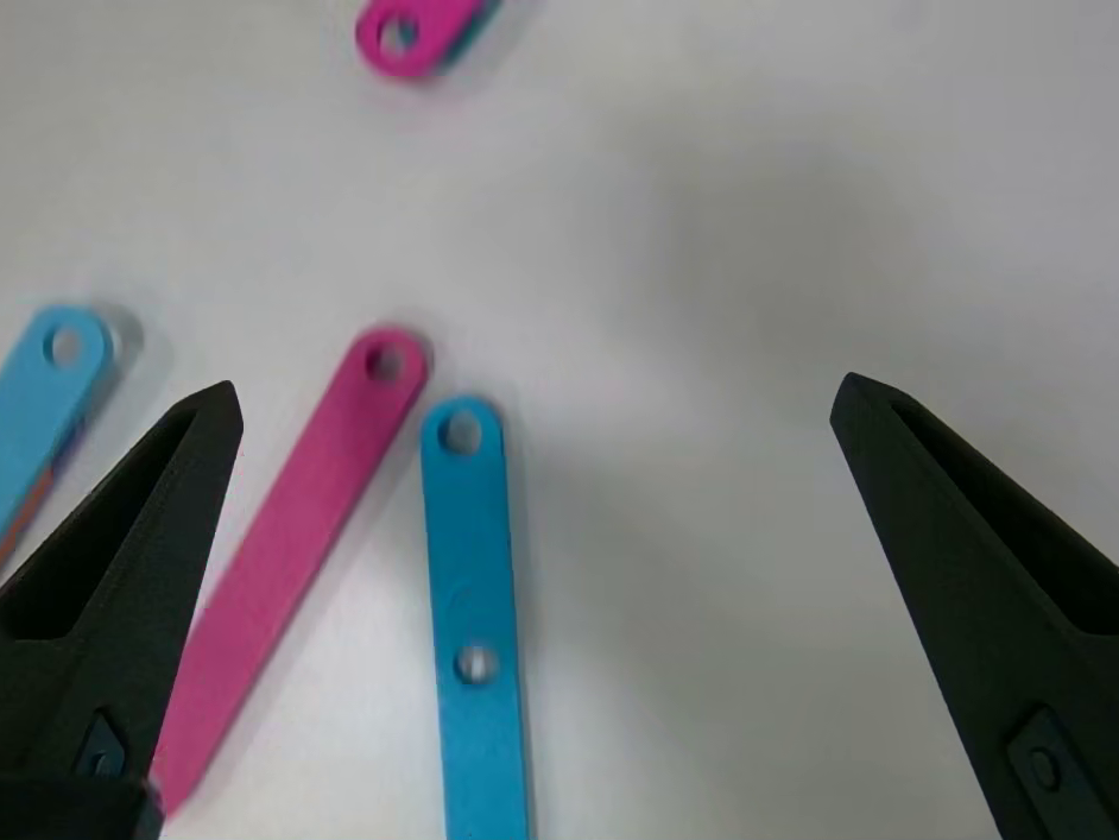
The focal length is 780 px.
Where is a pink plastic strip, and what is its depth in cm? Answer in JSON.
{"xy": [410, 57], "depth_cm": 17.0}
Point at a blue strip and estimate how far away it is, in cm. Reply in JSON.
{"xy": [479, 708], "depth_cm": 16.8}
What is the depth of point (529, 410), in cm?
17.7
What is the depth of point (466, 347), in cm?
17.9
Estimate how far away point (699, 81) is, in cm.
17.7
